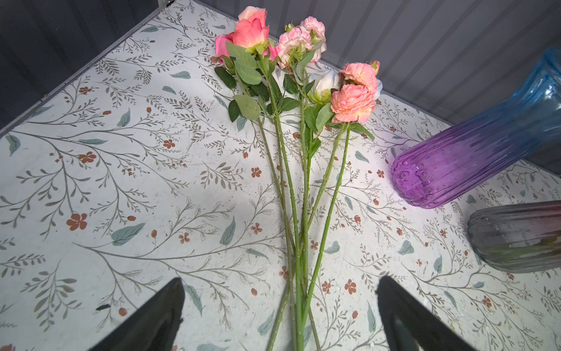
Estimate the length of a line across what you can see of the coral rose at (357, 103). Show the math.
Actual span ≈ 7.2 cm
Opposite edges: (332, 104), (375, 103)
Span in the image = √((375 − 332)² + (104 − 103)²) = 43 px
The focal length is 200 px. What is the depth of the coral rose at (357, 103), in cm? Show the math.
Distance = focal length × actual span / span in the image = 200 × 7.2 / 43 = 33.5 cm
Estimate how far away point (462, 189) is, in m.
0.288
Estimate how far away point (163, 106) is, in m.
0.302
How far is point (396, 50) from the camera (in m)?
0.459
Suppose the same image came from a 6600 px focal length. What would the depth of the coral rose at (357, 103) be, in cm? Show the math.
Distance = focal length × actual span / span in the image = 6600 × 7.2 / 43 = 1105.1 cm
